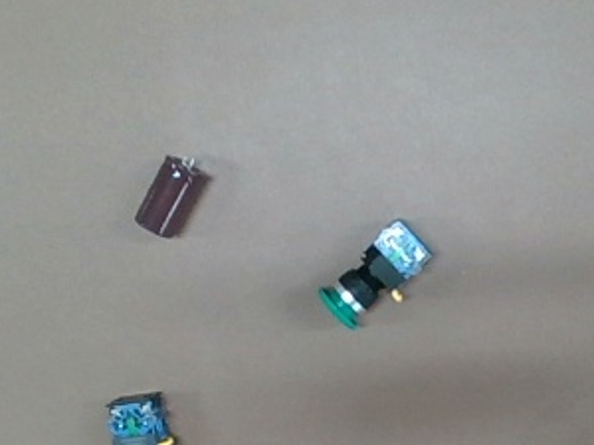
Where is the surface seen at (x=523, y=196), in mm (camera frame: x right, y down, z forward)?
(156, -17, 521)

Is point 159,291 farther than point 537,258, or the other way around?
point 159,291

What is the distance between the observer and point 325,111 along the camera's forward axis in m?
0.54

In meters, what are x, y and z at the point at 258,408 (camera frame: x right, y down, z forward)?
(-0.028, 0.137, 0.558)

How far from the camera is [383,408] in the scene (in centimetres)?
54.4

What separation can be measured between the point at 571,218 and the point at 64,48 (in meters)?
0.37

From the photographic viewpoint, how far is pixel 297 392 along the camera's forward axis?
1.813ft

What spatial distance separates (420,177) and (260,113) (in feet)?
0.39

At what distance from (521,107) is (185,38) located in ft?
0.77

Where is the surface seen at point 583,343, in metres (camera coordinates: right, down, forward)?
(0.201, 0.085, 0.520)

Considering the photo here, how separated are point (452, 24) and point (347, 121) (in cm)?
9.5

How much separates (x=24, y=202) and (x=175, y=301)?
131 mm

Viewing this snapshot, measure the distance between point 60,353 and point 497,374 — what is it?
1.059ft

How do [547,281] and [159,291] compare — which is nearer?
[547,281]

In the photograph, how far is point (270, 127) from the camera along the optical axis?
1.785 ft

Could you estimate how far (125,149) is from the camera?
1.837 feet

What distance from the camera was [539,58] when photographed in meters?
0.51

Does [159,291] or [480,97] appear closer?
[480,97]

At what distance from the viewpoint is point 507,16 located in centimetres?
51.6

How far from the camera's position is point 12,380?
1.918 ft

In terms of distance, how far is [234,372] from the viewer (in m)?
0.56
